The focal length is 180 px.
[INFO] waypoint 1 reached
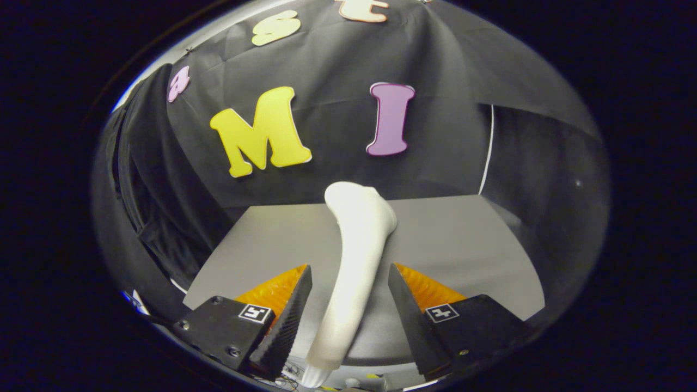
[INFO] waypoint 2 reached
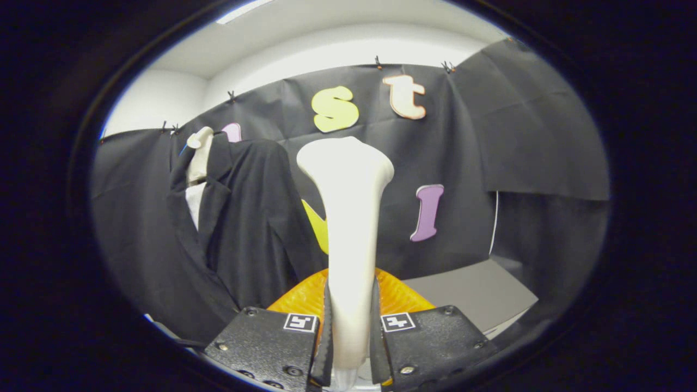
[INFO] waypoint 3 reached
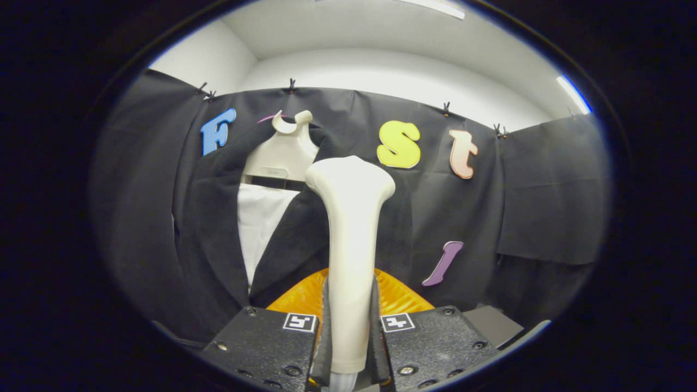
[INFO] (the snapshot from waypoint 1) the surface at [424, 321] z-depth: 0.061 m.
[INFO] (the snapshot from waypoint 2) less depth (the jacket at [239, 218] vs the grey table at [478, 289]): The jacket.
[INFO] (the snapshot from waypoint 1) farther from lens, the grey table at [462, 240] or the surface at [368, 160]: The surface at [368, 160].
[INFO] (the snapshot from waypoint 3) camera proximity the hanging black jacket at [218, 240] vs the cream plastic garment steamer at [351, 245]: The cream plastic garment steamer.
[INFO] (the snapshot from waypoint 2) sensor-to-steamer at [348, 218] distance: 0.117 m.
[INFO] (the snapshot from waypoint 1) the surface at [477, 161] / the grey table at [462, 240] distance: 0.565 m.
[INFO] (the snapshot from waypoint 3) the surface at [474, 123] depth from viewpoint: 0.697 m.
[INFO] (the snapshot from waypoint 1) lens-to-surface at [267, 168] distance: 0.664 m.
